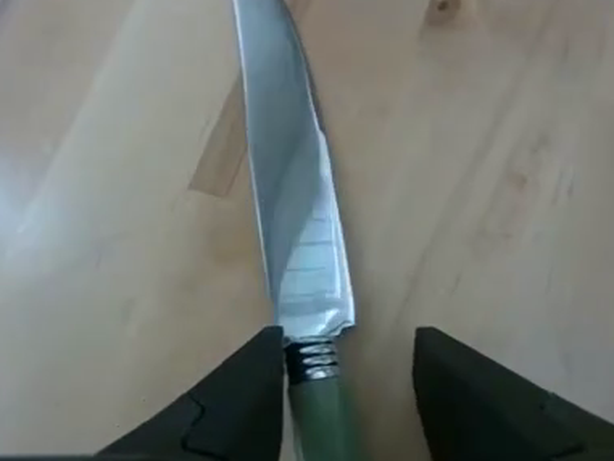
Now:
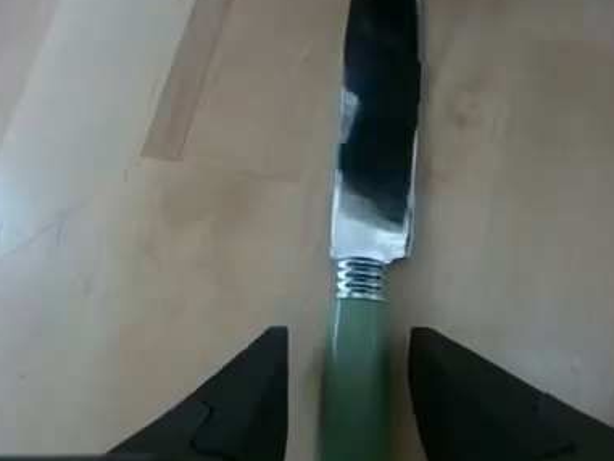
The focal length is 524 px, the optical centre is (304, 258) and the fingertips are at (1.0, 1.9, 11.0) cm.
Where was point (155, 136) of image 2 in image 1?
[205, 169]
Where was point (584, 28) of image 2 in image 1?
out of view
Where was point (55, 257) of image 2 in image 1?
[97, 280]
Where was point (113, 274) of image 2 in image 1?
[153, 305]
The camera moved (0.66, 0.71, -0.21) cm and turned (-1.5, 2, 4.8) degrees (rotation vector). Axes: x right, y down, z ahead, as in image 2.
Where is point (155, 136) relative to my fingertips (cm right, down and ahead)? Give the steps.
In image 1: (205, 169)
Lens distortion: small
Corrected for the turn = (205, 169) rotated by (1.5, -2, -4.8) degrees = (178, 164)
Parallax in y = 164 - 136 = 28 px
Pixels from centre = 164 - 258 = -94 px
Depth = (focal length · move down - pixels from centre · move ahead) / parallax = (524 · 0.71 - (-94) · (-0.21)) / 28 = (372.04 - 19.74) / 28 = 352.3 / 28 = 12.6 cm
Right of the camera = (x - centre x) · depth / focal length = (155 - 304) · 12.6 / 524 = -3.6 cm
Down from the camera = (y - centre y) · depth / focal length = (136 - 258) · 12.6 / 524 = -2.9 cm
Offset = (right, down, depth) - fingertips = (-3.6, -2.9, 12.6) - (1.0, 1.9, 11.0) = (-4.6, -4.8, 1.6) cm
Between the fingers? no
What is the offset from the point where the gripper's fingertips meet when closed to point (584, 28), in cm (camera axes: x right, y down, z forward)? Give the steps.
In image 1: out of view, so can't triangulate
Estimated depth ≈ 11.6 cm
Right of the camera = (x - centre x) · depth / focal length = (584 - 304) · 11.6 / 524 = 6.2 cm
Down from the camera = (y - centre y) · depth / focal length = (28 - 258) · 11.6 / 524 = -5.1 cm
Offset = (right, down, depth) - fingertips = (6.2, -5.1, 11.6) - (1.0, 1.9, 11.0) = (5.2, -7.0, 0.6) cm
Between the fingers? no
